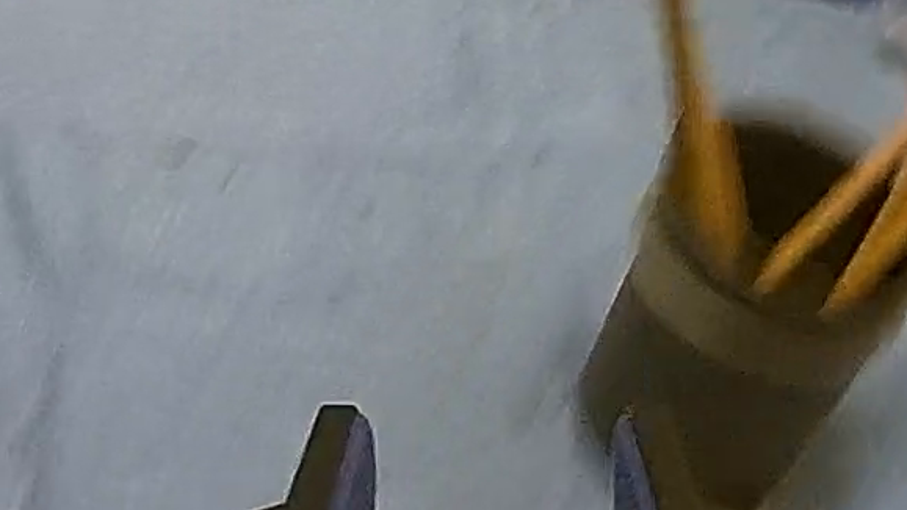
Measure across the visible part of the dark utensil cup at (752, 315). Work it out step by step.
True size ≈ 7.0 cm
Endpoints: (638, 239), (850, 381)
Apparent size = √((850 - 638)² + (381 - 239)²) = 255 px
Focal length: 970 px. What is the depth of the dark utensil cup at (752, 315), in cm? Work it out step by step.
Distance = focal length × true size / apparent size = 970 × 7.0 / 255 = 26.6 cm
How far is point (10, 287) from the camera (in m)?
0.296
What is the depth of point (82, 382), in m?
0.274
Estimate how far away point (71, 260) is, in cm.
31.3
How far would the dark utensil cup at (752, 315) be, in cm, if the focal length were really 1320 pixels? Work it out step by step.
Distance = focal length × true size / apparent size = 1320 × 7.0 / 255 = 36.2 cm
